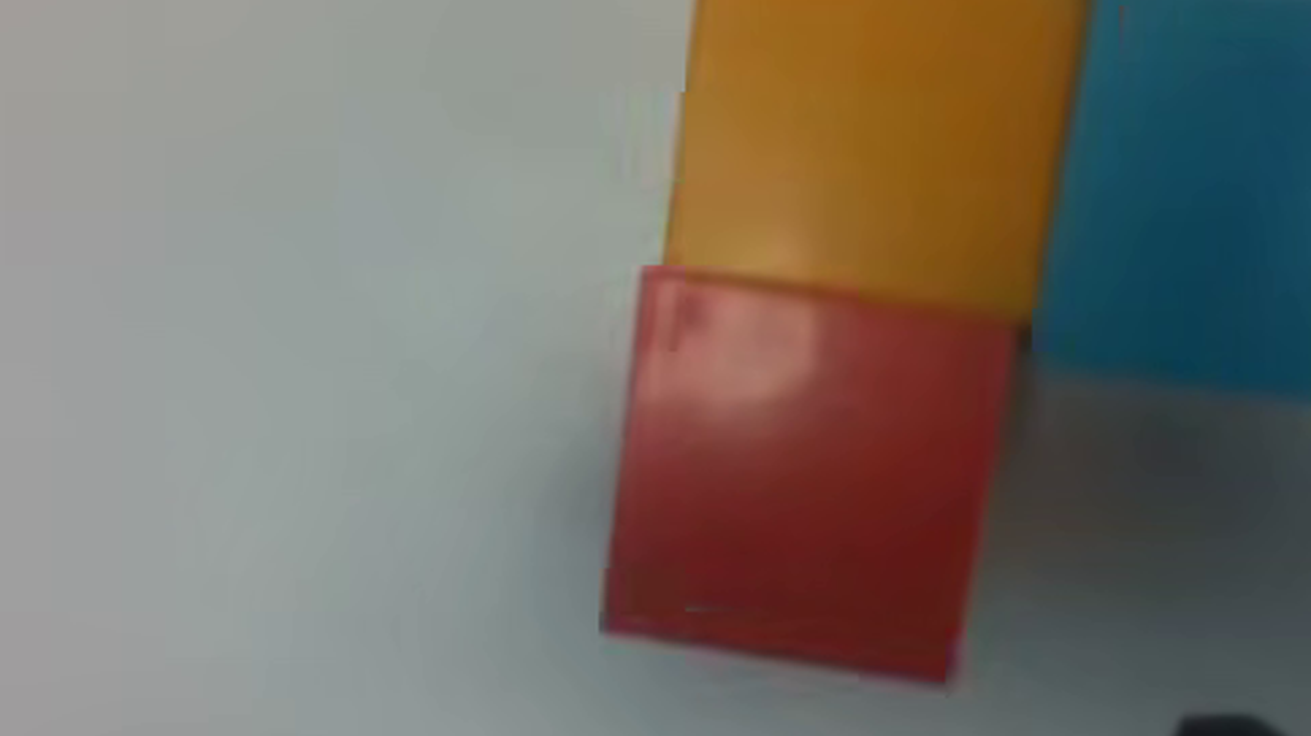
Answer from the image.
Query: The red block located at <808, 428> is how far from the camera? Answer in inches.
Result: 6.8 inches
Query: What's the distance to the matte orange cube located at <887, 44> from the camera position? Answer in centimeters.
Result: 17.1 centimeters
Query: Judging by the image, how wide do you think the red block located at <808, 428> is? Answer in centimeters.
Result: 3.8 centimeters
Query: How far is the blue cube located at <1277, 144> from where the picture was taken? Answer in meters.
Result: 0.167 meters
